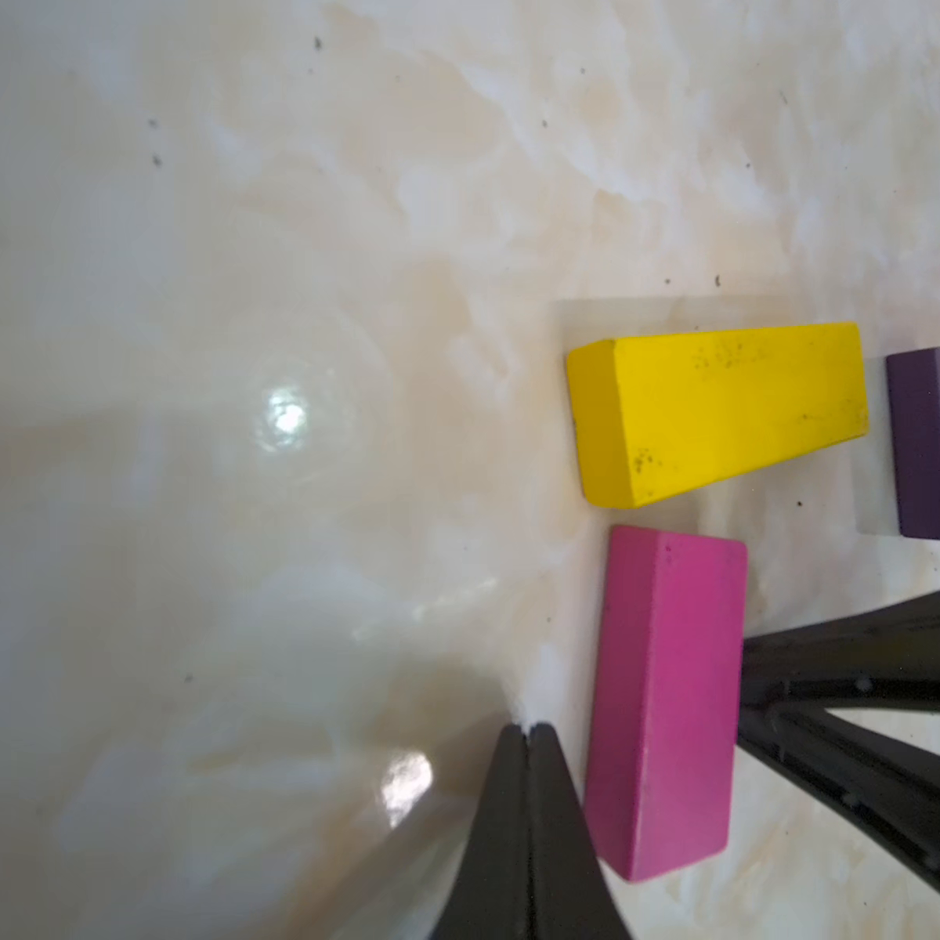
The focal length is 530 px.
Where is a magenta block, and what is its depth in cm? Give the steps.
Location: (675, 579)
Endpoints: (594, 700), (738, 713)
Apparent span = sqrt((738 - 594)^2 + (713 - 700)^2) = 145 px
Real span: about 3.0 cm
Depth = focal length * real span / apparent span = 530 * 3.0 / 145 = 11.0 cm
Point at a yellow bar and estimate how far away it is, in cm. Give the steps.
Location: (691, 406)
Endpoints: (710, 332), (729, 476)
Apparent span = sqrt((729 - 710)^2 + (476 - 332)^2) = 145 px
Real span: about 2.8 cm
Depth = focal length * real span / apparent span = 530 * 2.8 / 145 = 10.2 cm
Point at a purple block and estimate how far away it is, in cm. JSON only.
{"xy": [926, 374], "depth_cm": 17.5}
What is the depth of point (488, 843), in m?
0.068
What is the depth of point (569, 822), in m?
0.071
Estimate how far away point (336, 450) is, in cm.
8.2
